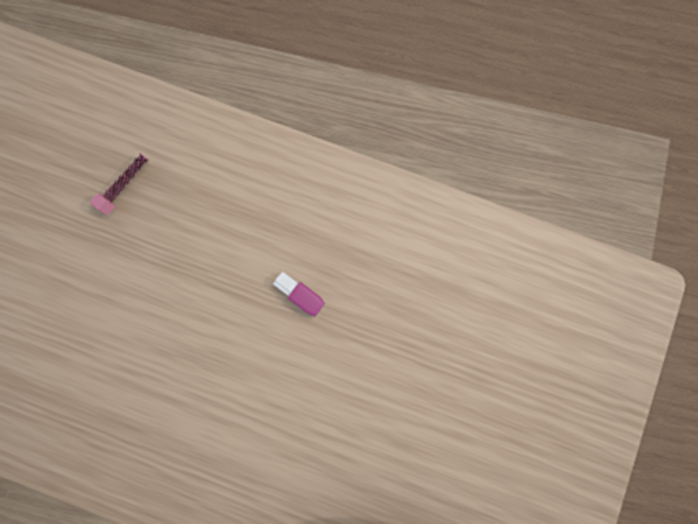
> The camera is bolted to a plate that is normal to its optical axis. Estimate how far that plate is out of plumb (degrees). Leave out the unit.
83
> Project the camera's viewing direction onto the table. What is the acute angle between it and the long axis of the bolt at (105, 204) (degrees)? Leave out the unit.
34
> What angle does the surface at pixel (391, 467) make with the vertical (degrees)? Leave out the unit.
90
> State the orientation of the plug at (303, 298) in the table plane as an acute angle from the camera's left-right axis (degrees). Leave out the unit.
37
